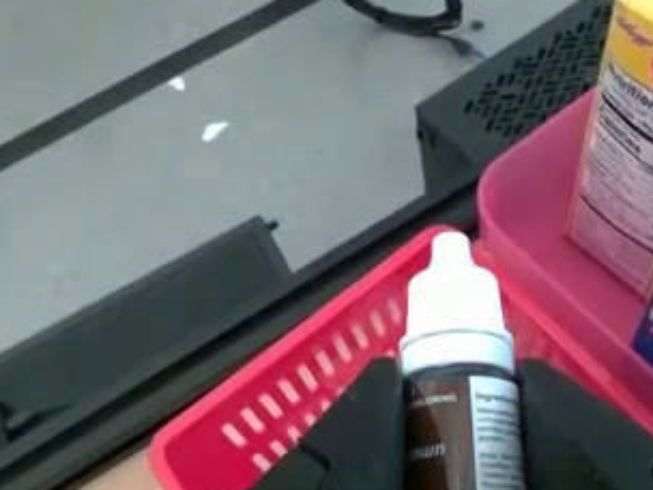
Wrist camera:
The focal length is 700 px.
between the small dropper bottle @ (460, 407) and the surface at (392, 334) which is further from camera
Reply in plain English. That would be the surface at (392, 334).
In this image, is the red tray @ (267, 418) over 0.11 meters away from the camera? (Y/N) Y
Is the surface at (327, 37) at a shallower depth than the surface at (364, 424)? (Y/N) N
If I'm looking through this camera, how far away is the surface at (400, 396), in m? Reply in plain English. About 0.091 meters.
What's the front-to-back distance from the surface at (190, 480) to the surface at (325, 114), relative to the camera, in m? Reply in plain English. 1.229 meters more distance.
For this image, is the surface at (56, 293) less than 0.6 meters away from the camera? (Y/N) N
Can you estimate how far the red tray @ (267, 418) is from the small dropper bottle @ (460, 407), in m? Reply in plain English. Somewhere around 0.131 meters.
